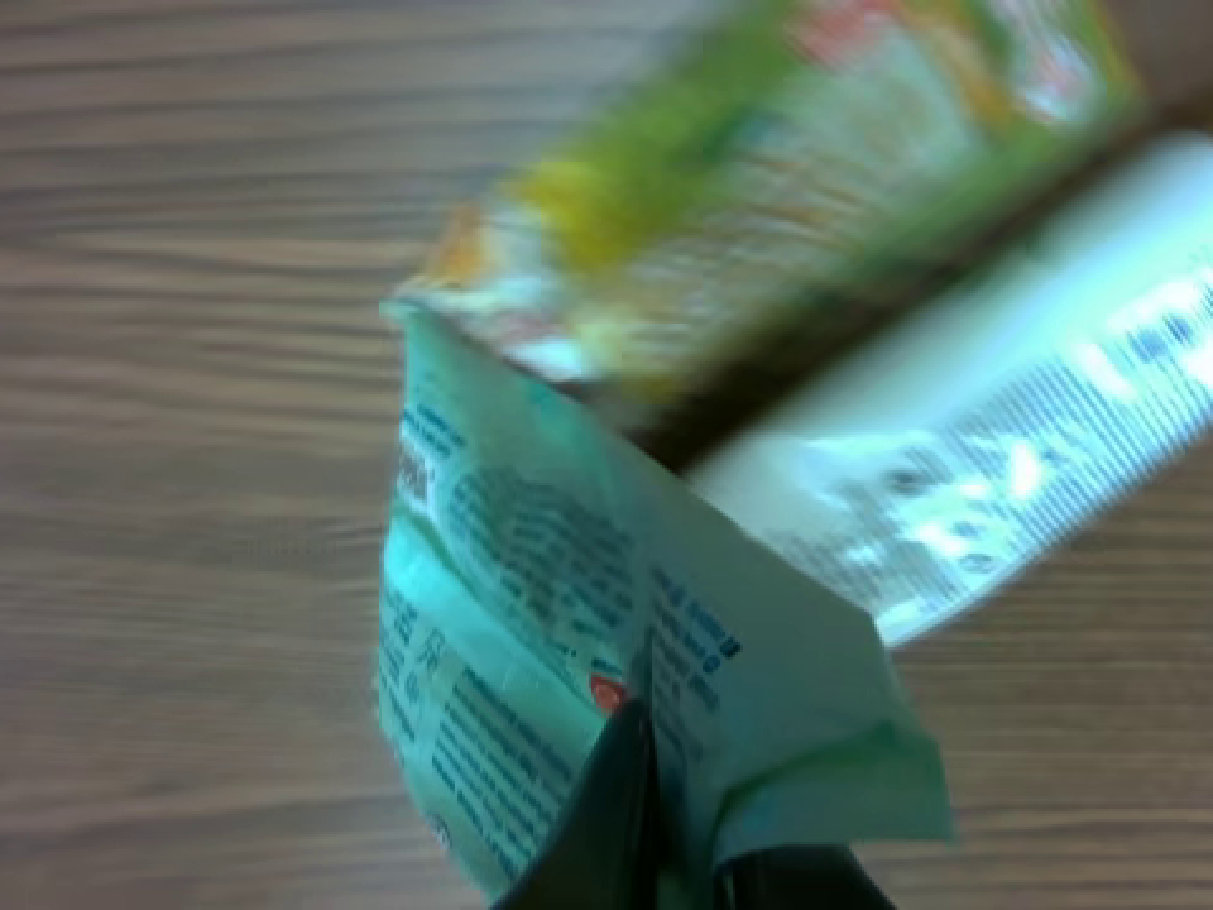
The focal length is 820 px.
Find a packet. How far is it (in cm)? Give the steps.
Pixel: (845, 127)
Opposite edges: (681, 54), (840, 288)
Size in the image = sqrt((840 - 681)^2 + (288 - 54)^2) = 283 px
Actual size ≈ 6.3 cm
Distance from the camera = focal length * actual size / size in the image = 820 * 6.3 / 283 = 18.3 cm
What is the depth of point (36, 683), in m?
0.24
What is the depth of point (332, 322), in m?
0.20
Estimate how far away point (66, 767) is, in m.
0.25
